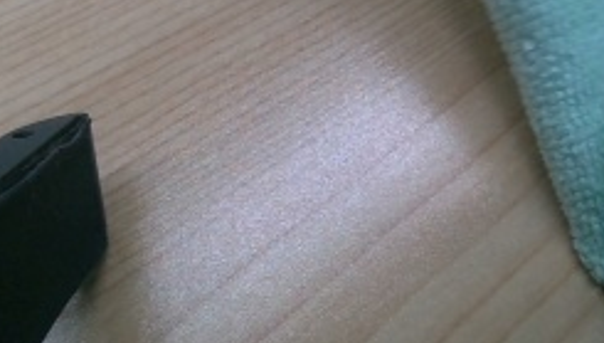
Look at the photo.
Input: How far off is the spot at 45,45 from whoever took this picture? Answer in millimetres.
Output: 112 millimeters
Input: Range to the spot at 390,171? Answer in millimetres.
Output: 102 millimeters
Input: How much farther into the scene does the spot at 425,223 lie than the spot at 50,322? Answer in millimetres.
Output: 23 millimeters
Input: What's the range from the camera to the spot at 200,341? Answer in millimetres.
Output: 92 millimeters
